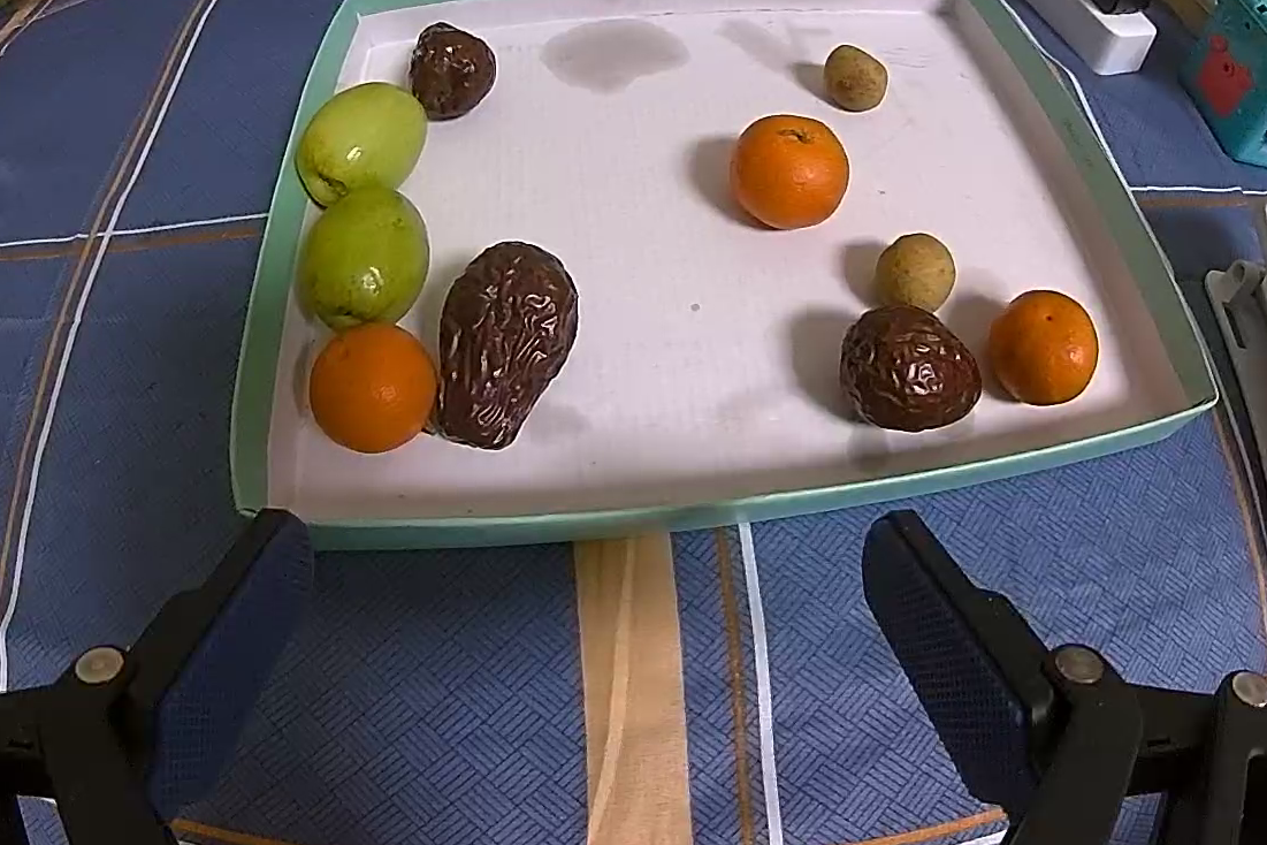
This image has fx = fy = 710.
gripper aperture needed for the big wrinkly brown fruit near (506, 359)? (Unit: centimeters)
3.6 cm
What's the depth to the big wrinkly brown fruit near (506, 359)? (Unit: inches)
The camera is 7.1 in from the big wrinkly brown fruit near (506, 359).
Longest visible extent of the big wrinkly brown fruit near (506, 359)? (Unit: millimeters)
Best guess, 56 mm.
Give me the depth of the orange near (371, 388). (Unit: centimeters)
The orange near (371, 388) sits about 17.4 cm away.
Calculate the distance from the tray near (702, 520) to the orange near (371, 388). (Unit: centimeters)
They're about 8.9 cm apart.
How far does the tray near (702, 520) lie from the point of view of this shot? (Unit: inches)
Somewhere near 6.4 in.
